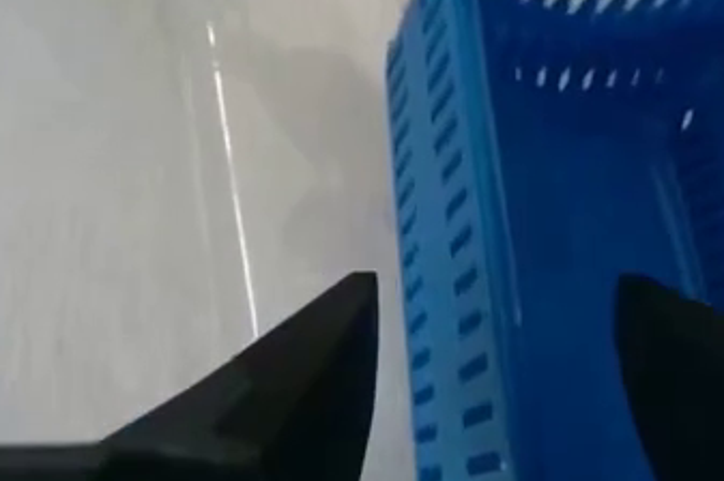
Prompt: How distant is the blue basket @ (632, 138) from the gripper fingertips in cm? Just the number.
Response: 13.8

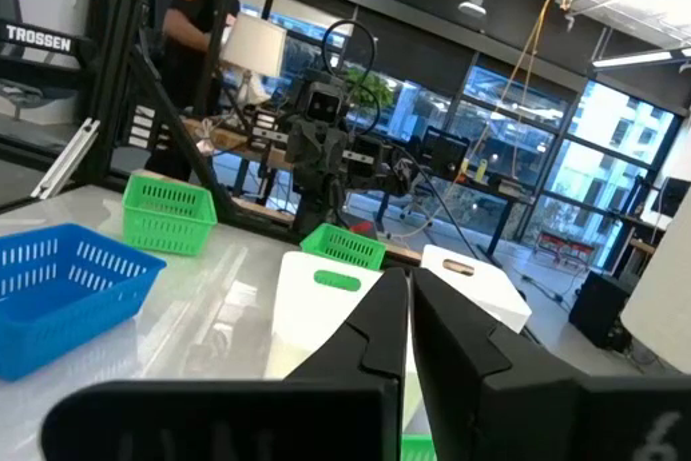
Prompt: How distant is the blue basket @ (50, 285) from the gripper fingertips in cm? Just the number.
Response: 44.2

